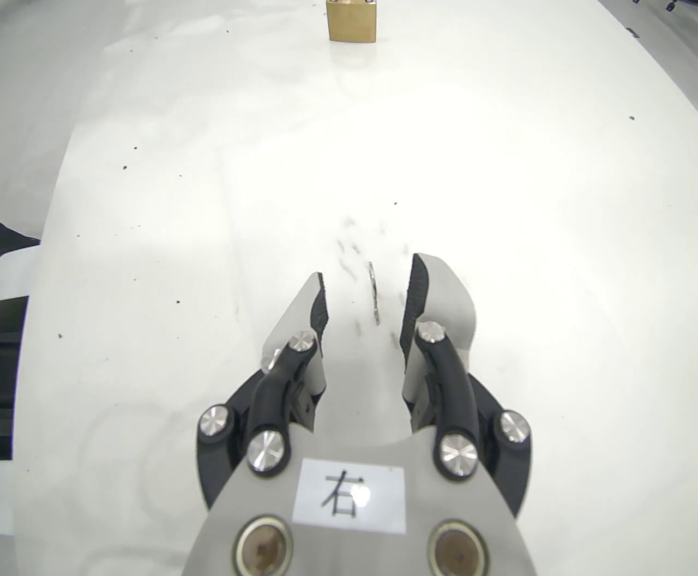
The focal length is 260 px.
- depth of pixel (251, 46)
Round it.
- It's 9 in away.
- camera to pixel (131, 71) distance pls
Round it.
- About 10 in from the camera.
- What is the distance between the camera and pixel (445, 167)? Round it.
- Its depth is about 7 in.
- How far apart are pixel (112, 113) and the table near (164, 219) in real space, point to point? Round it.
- Looks like 6 in.
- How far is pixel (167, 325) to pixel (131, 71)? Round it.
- The distance is about 11 in.
